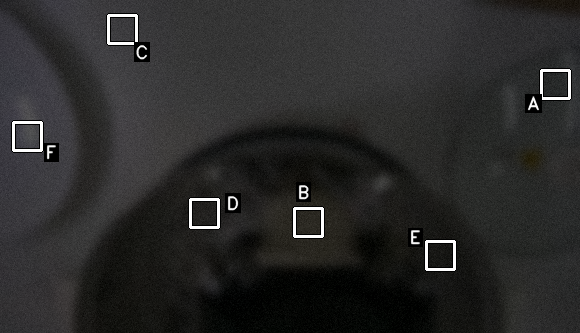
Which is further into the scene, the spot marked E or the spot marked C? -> the spot marked C
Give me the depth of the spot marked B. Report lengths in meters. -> roughly 0.215 meters
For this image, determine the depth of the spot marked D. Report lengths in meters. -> roughly 0.260 meters
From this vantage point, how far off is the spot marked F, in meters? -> roughly 0.371 meters
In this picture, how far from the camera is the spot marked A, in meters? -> roughly 0.377 meters
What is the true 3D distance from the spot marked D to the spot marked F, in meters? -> roughly 0.292 meters
